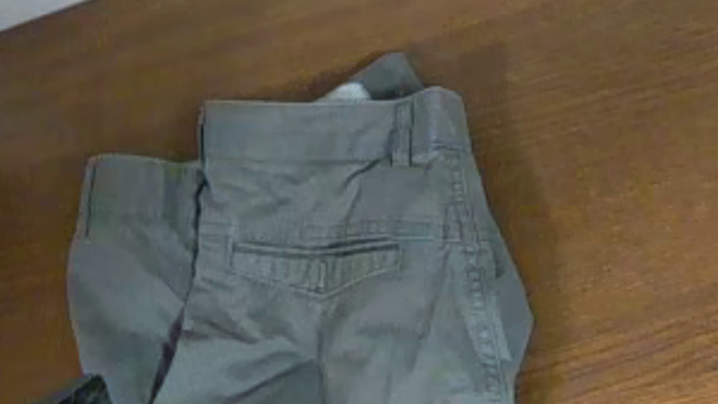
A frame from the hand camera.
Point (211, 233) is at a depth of 0.520 meters.
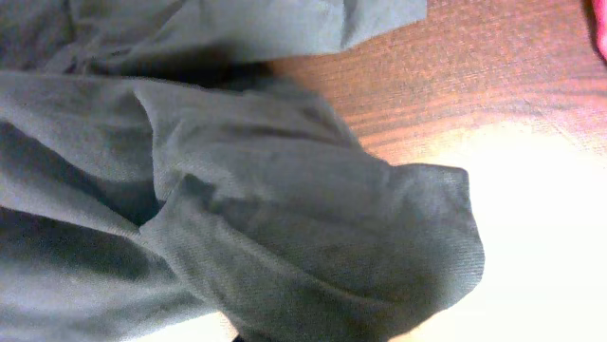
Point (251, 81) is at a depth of 0.246 meters.
